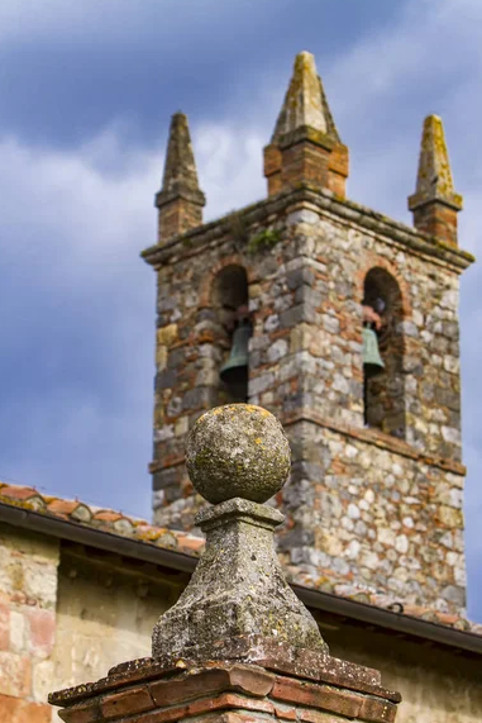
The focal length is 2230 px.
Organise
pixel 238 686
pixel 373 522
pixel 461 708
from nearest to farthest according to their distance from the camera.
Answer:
pixel 238 686 → pixel 461 708 → pixel 373 522

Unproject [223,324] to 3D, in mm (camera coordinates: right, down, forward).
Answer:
(-195, -404, 24595)

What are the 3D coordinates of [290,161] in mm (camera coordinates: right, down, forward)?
(528, -2140, 23902)

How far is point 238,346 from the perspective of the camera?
24154mm

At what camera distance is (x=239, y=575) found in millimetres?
5128

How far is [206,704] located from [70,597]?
20.2 ft

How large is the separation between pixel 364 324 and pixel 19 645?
46.7 feet

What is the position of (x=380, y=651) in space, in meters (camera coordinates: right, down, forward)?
(0.78, 1.63, 12.56)

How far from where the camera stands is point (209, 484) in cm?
531

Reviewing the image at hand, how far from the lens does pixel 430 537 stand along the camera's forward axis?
23815 millimetres

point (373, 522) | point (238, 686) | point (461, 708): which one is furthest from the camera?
point (373, 522)

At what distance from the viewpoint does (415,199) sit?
85.0 feet

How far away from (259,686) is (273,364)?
18.4 m

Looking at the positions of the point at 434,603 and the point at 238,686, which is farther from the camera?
the point at 434,603

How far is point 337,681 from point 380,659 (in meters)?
7.54

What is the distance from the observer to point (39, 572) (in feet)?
34.8

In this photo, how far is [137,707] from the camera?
502 centimetres

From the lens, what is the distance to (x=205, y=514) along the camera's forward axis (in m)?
5.29

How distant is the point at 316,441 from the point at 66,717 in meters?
17.1

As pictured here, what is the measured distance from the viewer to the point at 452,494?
24213 millimetres

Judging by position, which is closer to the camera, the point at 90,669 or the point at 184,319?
the point at 90,669

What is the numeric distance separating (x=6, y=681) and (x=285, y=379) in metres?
12.8

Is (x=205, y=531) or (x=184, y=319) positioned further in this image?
(x=184, y=319)
